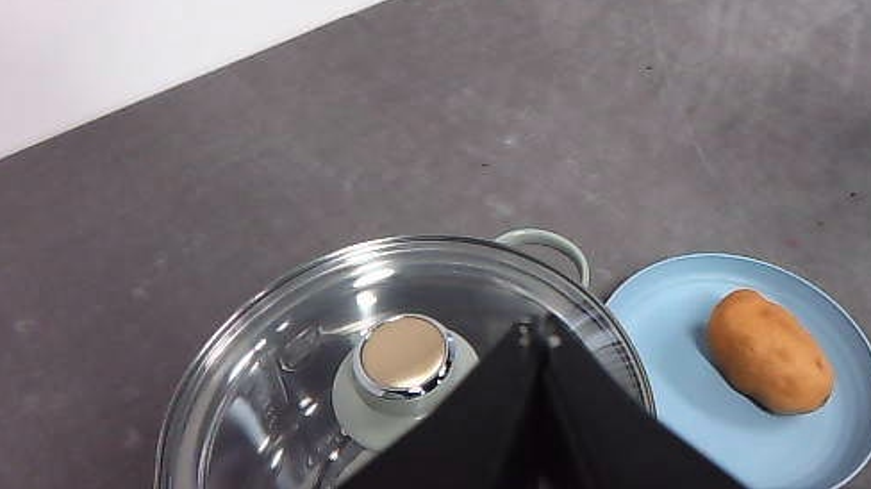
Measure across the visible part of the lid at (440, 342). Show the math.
True span: about 23.0 cm
Endpoints: (169, 413), (599, 302)
Apparent span = sqrt((599 - 169)^2 + (413 - 302)^2) = 444 px
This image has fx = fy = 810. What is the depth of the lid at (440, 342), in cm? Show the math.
Distance from the camera = focal length * true span / apparent span = 810 * 23.0 / 444 = 42.0 cm
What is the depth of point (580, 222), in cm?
69.2
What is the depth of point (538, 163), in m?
0.75
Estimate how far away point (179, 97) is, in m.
0.80
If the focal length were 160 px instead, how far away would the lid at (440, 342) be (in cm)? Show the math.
Distance from the camera = focal length * true span / apparent span = 160 * 23.0 / 444 = 8.3 cm
